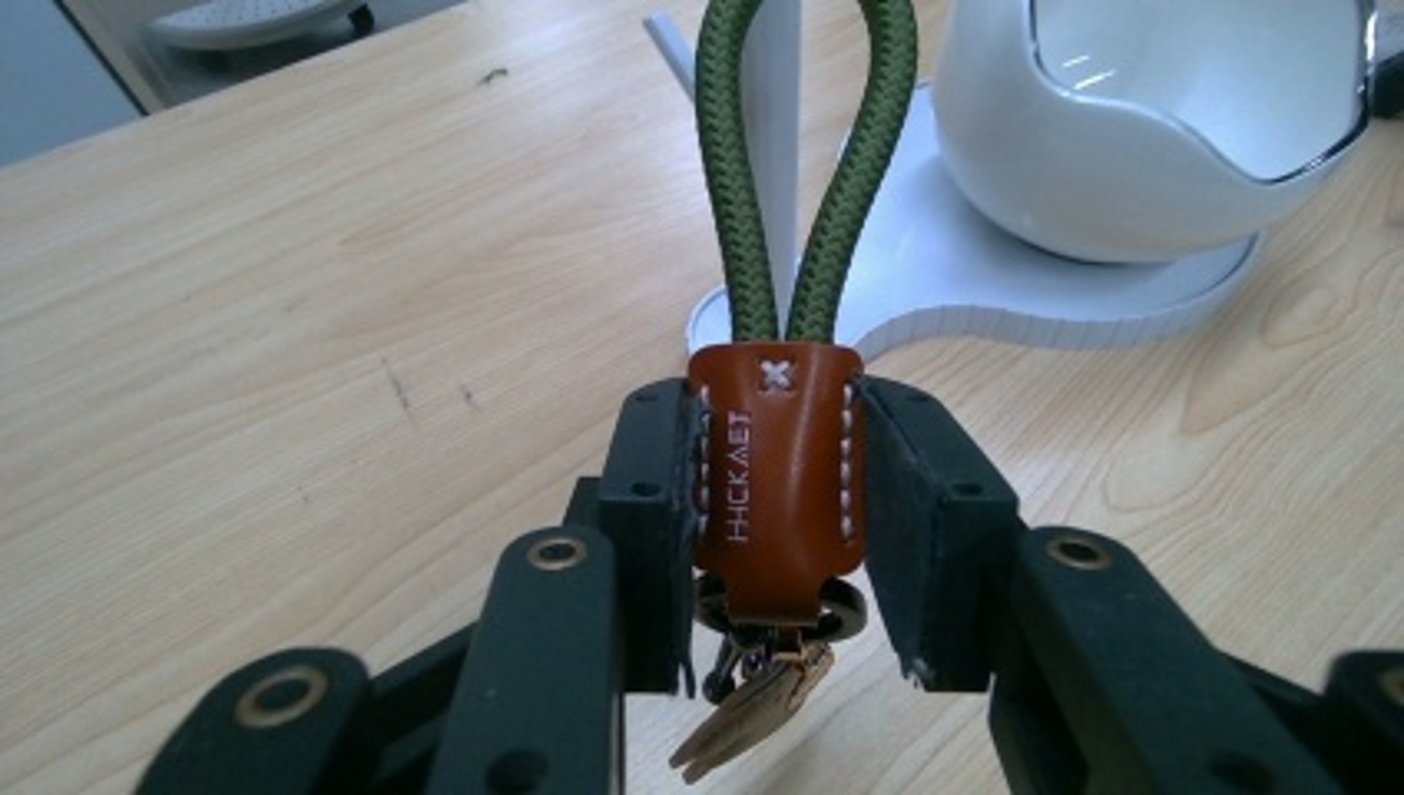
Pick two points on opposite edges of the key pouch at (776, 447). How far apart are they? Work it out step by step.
True size: about 3.7 cm
Edge pixels: (776, 342), (776, 624)
Size in pixels = 624 - 342 = 282 px
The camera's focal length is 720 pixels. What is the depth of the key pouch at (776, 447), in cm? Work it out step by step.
Distance = focal length * true size / size in pixels = 720 * 3.7 / 282 = 9.4 cm
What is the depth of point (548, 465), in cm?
24.0
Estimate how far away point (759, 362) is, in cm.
9.6
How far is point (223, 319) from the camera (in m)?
0.29
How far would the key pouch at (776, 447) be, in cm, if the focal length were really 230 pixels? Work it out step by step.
Distance = focal length * true size / size in pixels = 230 * 3.7 / 282 = 3.0 cm
